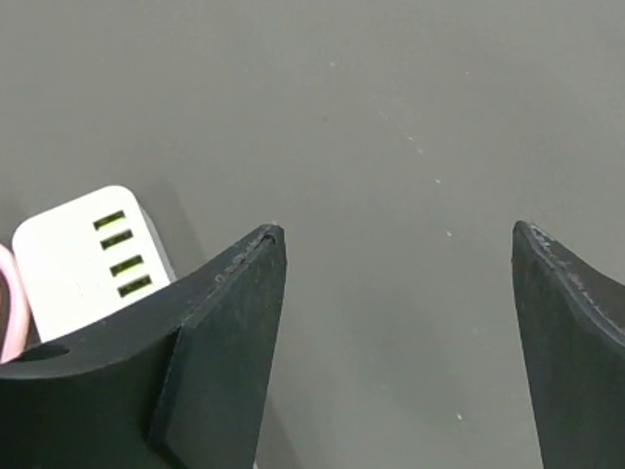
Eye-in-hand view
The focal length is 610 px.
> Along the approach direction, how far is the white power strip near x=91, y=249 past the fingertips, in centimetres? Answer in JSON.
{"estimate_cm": 4.6}
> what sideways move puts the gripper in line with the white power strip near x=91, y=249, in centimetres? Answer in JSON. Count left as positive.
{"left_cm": 12.1}
